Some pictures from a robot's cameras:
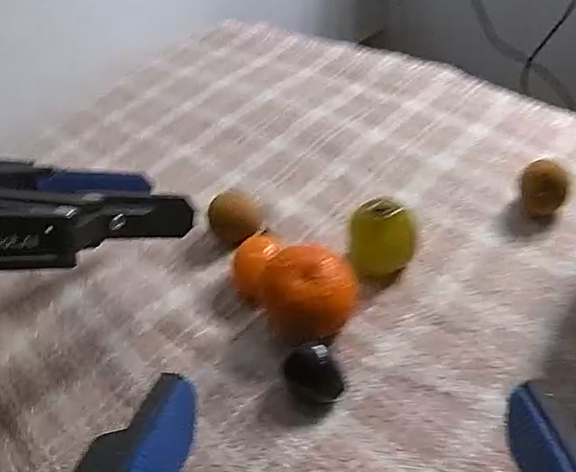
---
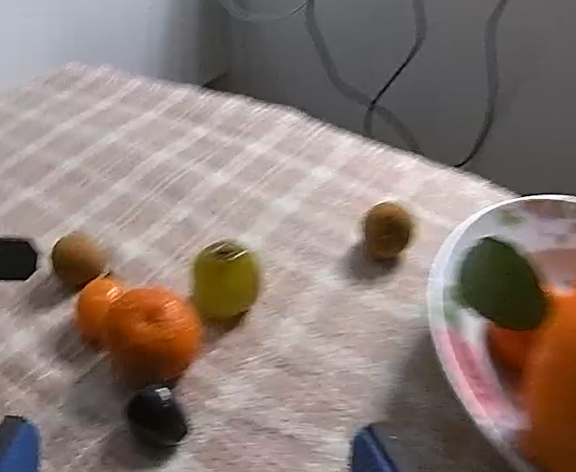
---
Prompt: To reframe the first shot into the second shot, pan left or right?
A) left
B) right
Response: B) right

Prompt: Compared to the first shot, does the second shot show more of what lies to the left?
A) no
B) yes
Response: A) no

